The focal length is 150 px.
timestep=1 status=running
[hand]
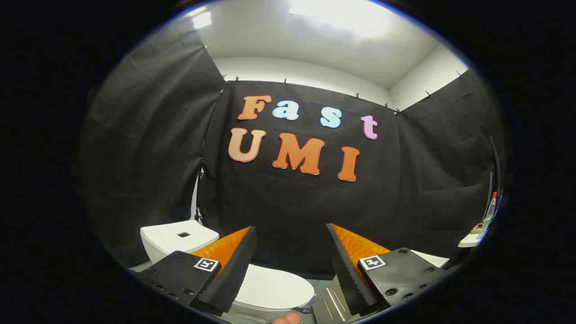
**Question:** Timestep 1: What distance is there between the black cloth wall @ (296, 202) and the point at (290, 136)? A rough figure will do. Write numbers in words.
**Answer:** sixty-eight centimetres

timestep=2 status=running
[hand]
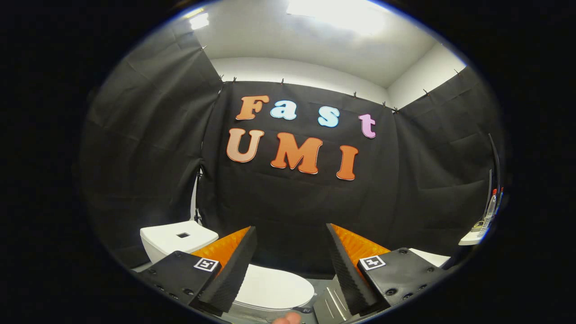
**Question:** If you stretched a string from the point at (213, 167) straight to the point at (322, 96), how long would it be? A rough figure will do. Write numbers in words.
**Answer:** one hundred forty-two centimetres

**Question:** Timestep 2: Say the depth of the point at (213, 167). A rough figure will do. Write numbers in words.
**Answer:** one hundred twenty-eight centimetres

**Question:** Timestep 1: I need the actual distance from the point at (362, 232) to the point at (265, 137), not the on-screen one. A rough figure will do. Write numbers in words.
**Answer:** one hundred forty centimetres

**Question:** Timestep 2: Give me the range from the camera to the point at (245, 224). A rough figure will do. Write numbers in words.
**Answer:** one hundred twenty-four centimetres

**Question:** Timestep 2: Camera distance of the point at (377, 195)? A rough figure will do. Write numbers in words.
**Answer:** one hundred eighteen centimetres

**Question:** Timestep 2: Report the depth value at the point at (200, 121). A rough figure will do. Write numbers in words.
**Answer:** one hundred nineteen centimetres

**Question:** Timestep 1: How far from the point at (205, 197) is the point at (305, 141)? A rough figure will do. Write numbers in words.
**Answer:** one hundred twenty-two centimetres

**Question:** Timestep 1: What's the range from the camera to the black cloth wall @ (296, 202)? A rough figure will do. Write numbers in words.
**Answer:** one hundred twenty-one centimetres

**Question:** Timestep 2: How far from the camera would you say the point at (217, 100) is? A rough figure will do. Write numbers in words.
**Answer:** one hundred thirty-one centimetres

